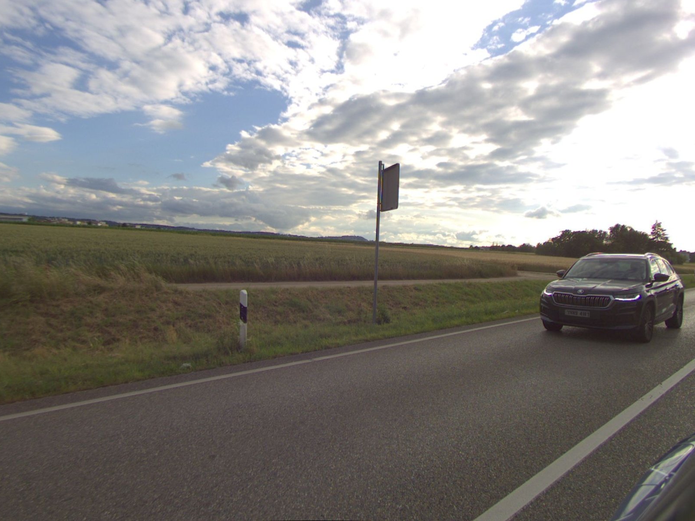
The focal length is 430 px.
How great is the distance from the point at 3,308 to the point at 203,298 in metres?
3.94

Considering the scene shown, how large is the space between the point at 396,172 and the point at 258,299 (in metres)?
4.62

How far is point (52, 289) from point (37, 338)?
151cm

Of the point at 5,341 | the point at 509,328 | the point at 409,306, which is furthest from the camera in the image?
the point at 409,306

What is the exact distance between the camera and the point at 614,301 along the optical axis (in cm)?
827

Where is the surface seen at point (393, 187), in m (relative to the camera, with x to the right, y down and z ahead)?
(1.06, -1.64, 10.17)

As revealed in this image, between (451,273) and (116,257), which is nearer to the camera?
(116,257)

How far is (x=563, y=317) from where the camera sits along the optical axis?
28.9ft

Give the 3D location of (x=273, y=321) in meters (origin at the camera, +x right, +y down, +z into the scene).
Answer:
(-1.78, 1.41, 10.31)

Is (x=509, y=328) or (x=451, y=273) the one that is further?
(x=451, y=273)

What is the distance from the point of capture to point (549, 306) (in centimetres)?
921

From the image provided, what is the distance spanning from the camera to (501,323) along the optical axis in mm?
10235

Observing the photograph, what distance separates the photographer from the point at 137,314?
8764 millimetres

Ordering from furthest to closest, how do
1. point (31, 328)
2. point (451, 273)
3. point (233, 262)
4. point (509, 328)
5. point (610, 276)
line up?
point (451, 273)
point (233, 262)
point (610, 276)
point (509, 328)
point (31, 328)

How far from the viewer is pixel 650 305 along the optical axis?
8447 mm

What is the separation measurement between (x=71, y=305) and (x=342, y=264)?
13.0m

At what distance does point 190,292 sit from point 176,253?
687 cm

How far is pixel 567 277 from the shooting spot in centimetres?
957

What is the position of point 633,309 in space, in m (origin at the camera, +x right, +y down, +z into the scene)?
(5.13, 0.85, 8.17)

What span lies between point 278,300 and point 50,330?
5320 mm

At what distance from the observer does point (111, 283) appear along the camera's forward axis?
936 centimetres

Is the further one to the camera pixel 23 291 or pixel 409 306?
pixel 409 306

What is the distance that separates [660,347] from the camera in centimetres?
784
